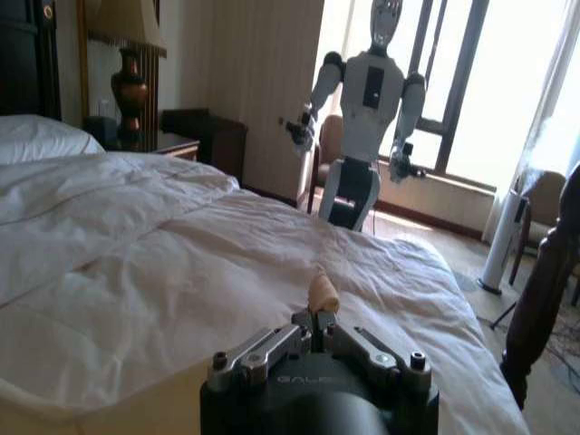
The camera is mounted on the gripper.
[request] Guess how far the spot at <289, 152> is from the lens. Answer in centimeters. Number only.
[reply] 321
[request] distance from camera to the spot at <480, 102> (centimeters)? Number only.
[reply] 379
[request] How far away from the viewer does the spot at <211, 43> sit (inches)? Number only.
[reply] 124
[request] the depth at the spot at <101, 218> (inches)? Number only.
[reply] 33
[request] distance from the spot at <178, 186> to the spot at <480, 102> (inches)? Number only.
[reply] 159
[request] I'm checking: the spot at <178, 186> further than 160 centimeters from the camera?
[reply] no
